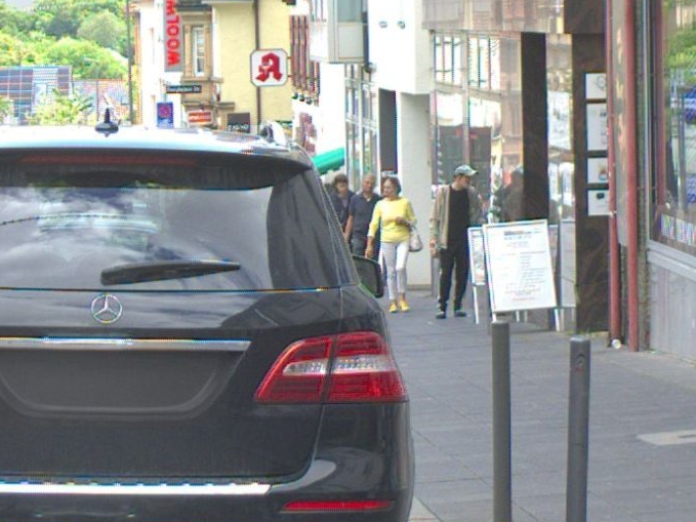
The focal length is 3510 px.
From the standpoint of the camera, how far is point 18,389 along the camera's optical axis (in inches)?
398

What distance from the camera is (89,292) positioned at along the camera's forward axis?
10.0 m

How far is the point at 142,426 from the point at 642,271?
20.0 meters

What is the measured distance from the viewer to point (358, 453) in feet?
33.5

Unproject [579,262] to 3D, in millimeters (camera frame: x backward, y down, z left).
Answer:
(-34495, 8, -2258)

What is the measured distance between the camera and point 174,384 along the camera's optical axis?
1014 centimetres

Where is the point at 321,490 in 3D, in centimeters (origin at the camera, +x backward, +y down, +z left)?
(-1019, 66, 8)

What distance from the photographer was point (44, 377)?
32.8 feet

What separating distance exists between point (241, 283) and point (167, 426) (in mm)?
460

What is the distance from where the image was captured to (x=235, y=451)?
10079 millimetres

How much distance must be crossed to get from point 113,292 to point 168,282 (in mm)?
193

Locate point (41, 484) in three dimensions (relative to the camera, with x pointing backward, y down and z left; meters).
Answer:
(-10.06, 0.64, 0.88)

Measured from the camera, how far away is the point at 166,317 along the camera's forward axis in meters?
10.1

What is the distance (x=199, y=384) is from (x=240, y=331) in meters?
0.19

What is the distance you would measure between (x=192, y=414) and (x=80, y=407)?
0.35 meters

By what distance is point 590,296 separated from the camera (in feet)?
113

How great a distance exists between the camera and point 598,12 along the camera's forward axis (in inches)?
1292
